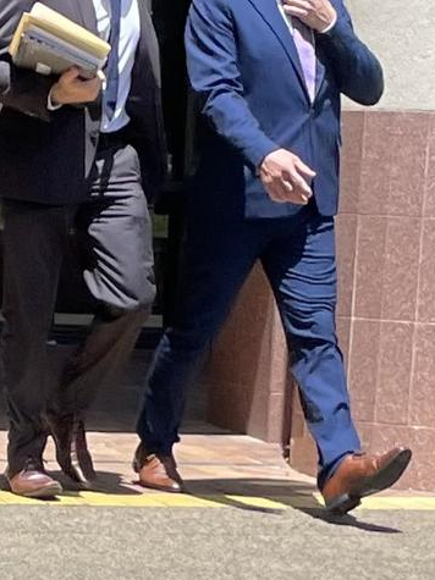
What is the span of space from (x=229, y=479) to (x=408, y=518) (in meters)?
0.81

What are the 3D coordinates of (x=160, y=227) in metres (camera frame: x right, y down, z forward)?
(-0.30, -0.32, 12.32)

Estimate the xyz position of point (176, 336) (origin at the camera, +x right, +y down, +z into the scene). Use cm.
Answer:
(-13, 14, 739)

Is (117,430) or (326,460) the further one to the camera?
(117,430)

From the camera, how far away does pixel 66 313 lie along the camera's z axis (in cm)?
1218

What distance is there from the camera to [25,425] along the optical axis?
7.21m

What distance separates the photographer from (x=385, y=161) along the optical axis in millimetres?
7881

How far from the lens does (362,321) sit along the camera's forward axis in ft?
26.1

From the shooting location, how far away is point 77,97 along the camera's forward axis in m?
6.87

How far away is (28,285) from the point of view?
7110mm

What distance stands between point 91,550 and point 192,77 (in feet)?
4.92

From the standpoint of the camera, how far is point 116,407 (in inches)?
386

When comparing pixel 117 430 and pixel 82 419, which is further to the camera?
pixel 117 430

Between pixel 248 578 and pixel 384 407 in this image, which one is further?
pixel 384 407

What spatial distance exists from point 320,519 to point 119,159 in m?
1.27

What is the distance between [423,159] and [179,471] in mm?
1361

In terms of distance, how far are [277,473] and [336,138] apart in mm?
1516

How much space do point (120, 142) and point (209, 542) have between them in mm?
1274

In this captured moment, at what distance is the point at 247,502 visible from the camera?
24.8 ft

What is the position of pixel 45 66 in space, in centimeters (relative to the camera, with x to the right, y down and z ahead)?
(-49, -64, 676)

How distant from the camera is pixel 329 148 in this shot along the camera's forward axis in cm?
723
